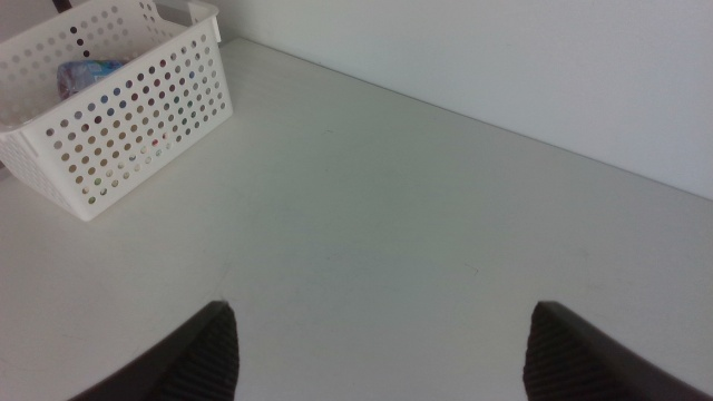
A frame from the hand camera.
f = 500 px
Input: How far back from the lens is the bin at pixel 134,123? Give it in centimetres. Roughly is fine. Reply in plain English.
Output: I'd estimate 55 centimetres.
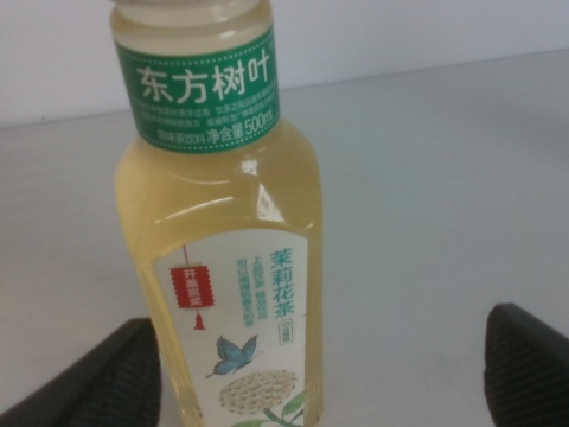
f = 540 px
Input: How far back from the lens is the point at 62,310? Give it in centimetres. Roughly is fine. Reply in plain English.
Output: I'd estimate 29 centimetres.
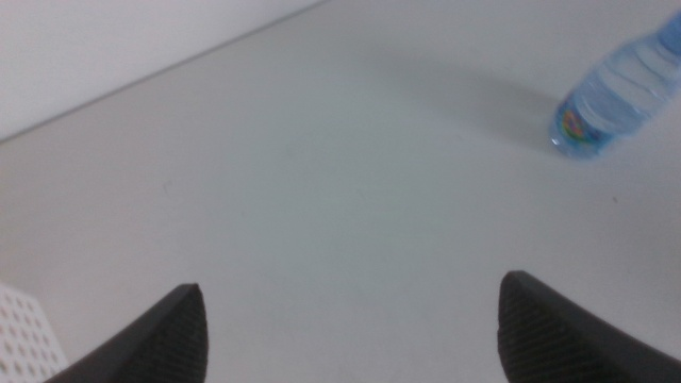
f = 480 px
Input: How far back from the lens is the dustbin at pixel 21,325? Give it in centimetres. Roughly is fine. Reply in plain English.
Output: I'd estimate 33 centimetres.
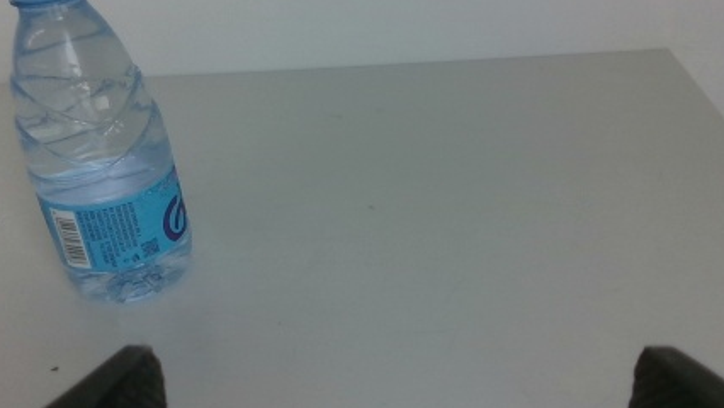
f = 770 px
Input: How far back from the lens is the point at 512,288? Give it in centimetres. Roughly is fine. Reply in plain English.
Output: I'd estimate 38 centimetres.
